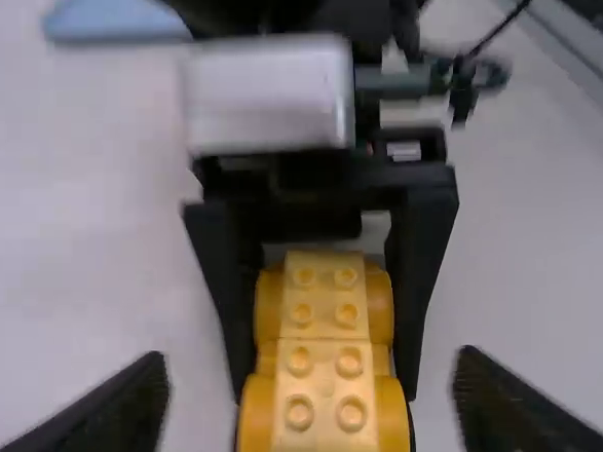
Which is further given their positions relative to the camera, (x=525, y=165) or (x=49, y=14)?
(x=49, y=14)

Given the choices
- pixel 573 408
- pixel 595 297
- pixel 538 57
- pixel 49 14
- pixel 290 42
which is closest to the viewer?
pixel 290 42

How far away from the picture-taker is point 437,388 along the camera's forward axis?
0.275 feet

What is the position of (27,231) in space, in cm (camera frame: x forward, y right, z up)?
(22.9, -15.6, -0.3)

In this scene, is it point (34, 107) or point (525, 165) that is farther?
point (34, 107)

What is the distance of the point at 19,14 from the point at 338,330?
1.654 ft

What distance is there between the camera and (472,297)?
0.197m

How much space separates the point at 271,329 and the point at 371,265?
0.051 metres

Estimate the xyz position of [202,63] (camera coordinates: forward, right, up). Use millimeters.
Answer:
(90, -22, 37)

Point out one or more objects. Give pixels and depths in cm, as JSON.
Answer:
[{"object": "yellow assembly", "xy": [327, 371], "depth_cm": 13.4}]

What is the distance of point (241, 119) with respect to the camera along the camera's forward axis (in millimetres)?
91

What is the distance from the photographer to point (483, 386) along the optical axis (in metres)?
0.077

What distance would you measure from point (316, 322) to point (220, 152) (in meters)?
0.077

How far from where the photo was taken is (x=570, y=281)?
0.203 meters

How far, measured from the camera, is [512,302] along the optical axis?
0.195 metres

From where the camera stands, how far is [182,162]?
268mm

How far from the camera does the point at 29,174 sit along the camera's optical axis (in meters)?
0.262

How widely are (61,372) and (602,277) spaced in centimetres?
26.6
